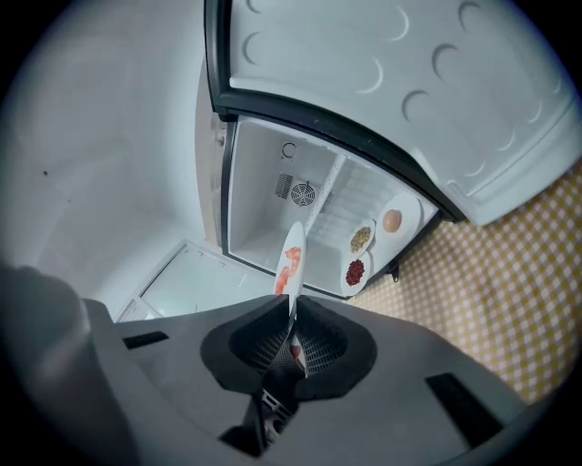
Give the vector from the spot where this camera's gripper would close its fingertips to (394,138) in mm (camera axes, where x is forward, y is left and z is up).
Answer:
(8, -120, 152)

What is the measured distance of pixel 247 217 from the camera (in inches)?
16.52

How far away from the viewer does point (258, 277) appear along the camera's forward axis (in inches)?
63.90

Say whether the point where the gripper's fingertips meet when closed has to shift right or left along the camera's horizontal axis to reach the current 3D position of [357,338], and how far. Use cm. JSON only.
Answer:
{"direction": "right", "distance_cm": 3.8}

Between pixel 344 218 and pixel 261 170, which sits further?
pixel 344 218

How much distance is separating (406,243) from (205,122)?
161.3 cm

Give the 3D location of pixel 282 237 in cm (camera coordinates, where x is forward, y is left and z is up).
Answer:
(53.1, 3.6, -3.2)

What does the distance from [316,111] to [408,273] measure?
1.267 feet

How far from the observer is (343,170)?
1.291 ft

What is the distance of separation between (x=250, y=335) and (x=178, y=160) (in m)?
1.795

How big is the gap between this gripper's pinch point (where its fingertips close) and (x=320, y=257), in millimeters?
428

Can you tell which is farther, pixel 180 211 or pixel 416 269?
pixel 180 211

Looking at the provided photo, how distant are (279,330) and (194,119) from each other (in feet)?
4.997

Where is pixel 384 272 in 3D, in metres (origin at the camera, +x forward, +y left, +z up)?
(0.321, -0.251, -0.118)

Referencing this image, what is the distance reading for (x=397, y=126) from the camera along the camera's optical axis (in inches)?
4.10

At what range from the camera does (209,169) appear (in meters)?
1.316

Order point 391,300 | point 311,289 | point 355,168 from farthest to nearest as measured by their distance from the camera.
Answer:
point 311,289 > point 355,168 > point 391,300

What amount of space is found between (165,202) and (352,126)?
2515 millimetres

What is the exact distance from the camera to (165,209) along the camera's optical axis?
5.712 feet

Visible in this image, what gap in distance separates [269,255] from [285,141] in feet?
1.197

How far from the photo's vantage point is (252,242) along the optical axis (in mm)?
466

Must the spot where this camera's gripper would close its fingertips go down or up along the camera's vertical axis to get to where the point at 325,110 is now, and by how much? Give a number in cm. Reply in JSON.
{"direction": "up", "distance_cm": 18.2}

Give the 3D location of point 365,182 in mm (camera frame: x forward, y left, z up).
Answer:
(394, -234, 147)

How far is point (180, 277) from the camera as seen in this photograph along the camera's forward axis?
4.252 ft

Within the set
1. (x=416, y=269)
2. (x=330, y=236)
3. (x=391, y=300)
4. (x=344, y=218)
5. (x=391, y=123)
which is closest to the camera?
(x=391, y=123)

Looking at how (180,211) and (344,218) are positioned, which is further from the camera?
(180,211)

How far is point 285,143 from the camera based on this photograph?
0.379m
